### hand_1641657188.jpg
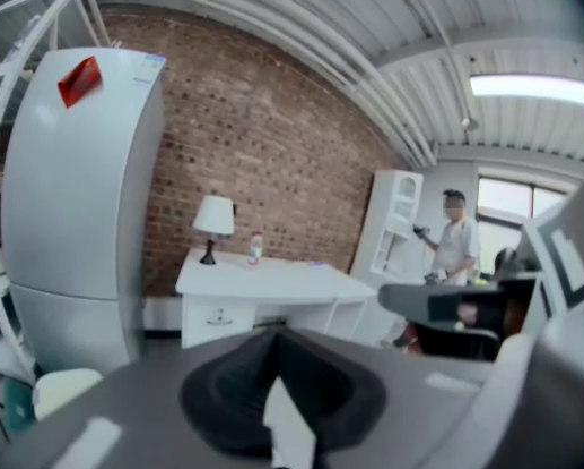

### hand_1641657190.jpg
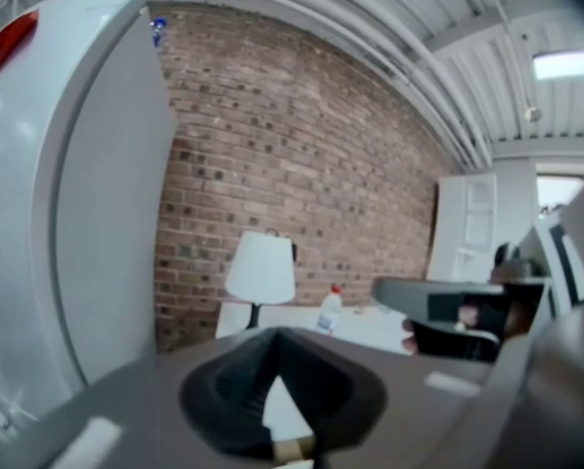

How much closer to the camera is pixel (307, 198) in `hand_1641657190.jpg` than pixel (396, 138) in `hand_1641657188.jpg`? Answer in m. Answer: 1.18m
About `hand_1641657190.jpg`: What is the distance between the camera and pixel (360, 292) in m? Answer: 1.09m
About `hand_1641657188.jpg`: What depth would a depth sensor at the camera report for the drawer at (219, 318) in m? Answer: 0.66m
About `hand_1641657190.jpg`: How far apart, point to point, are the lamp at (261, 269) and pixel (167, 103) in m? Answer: 0.59m
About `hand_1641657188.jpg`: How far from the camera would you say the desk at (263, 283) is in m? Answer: 0.80m
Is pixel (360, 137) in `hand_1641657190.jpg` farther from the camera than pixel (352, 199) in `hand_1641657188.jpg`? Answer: no
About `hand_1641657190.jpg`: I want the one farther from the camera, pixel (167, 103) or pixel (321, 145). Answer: pixel (321, 145)
